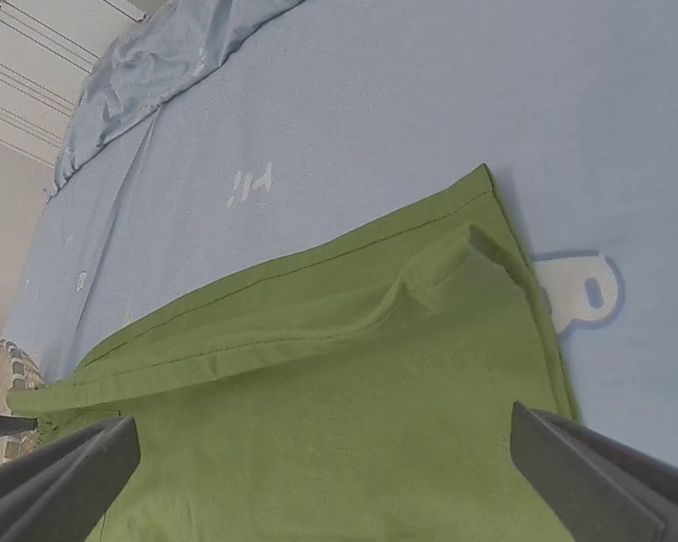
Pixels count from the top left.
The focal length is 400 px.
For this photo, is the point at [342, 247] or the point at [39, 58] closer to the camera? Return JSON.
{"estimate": "point at [342, 247]"}
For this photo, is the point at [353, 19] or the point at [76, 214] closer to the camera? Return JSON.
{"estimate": "point at [353, 19]"}
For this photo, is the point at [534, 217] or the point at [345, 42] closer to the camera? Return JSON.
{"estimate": "point at [534, 217]"}
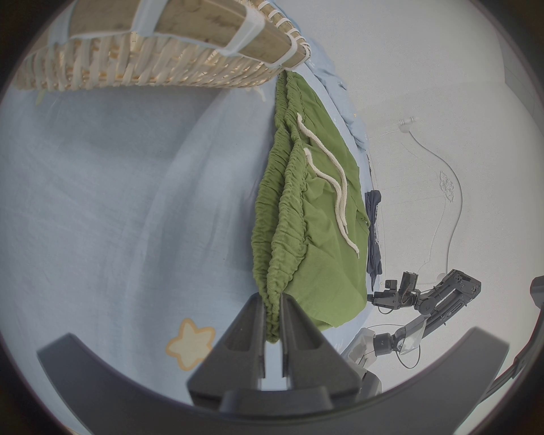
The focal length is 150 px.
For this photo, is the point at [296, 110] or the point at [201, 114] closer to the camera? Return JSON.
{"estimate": "point at [201, 114]"}
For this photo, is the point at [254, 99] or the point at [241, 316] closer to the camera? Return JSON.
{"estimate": "point at [241, 316]"}
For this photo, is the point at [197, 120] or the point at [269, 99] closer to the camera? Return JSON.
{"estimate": "point at [197, 120]"}
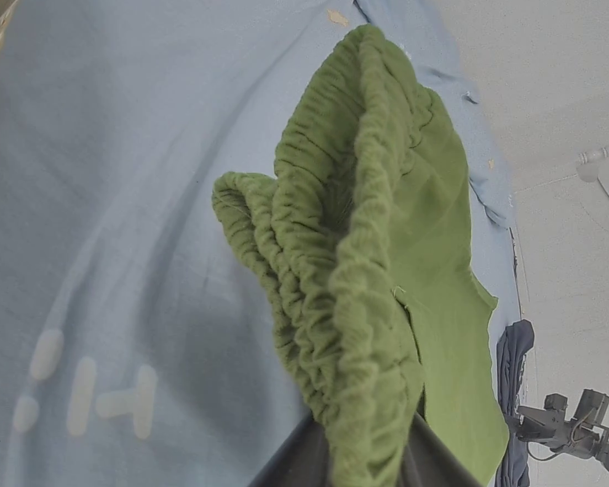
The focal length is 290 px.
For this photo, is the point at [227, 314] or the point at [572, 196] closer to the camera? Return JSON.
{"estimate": "point at [227, 314]"}
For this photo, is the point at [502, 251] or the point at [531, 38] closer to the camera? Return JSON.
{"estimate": "point at [502, 251]"}
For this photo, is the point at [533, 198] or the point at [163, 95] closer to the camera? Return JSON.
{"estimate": "point at [163, 95]"}
